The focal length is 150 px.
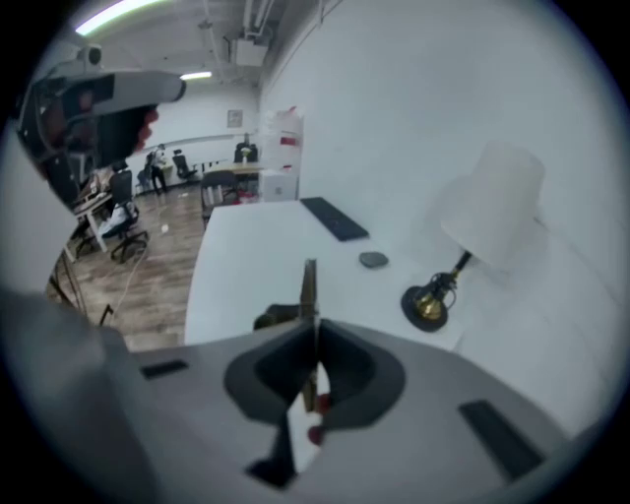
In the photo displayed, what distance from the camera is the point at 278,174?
1092mm

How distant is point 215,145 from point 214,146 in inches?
1.81

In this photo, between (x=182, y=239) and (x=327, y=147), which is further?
(x=182, y=239)

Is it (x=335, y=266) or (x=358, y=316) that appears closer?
(x=358, y=316)

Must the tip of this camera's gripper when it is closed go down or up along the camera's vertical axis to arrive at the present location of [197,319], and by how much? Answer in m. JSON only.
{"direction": "down", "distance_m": 0.095}

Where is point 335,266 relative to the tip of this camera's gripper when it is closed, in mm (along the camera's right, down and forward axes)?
(54, 1, 323)

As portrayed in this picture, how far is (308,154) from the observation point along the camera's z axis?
94.5 cm

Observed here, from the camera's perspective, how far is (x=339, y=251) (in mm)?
488

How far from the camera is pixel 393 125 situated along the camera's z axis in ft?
1.21

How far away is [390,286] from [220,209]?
0.81 meters

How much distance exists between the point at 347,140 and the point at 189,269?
1860 millimetres

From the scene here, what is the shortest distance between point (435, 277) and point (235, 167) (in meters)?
2.69

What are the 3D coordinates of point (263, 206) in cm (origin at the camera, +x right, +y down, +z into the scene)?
(-29.0, -21.6, 72.7)

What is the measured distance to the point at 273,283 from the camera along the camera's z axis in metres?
0.35

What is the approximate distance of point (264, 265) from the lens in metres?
0.39

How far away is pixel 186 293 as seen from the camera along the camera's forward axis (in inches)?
42.31

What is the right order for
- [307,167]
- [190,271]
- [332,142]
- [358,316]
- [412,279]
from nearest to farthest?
1. [358,316]
2. [412,279]
3. [332,142]
4. [307,167]
5. [190,271]

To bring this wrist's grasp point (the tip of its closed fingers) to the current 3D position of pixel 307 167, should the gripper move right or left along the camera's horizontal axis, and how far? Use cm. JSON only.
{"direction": "left", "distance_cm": 7.7}

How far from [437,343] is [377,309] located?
0.17 meters

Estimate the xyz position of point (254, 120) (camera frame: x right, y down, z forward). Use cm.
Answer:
(-214.7, -422.2, 377.8)

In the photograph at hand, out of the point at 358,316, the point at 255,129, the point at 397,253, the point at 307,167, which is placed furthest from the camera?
the point at 255,129

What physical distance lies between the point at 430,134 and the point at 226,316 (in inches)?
25.93

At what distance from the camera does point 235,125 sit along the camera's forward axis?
3621 mm

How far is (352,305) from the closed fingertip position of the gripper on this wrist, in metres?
0.25

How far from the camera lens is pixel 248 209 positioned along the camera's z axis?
0.68m

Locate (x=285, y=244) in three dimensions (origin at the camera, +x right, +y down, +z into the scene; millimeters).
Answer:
(-111, -10, 486)
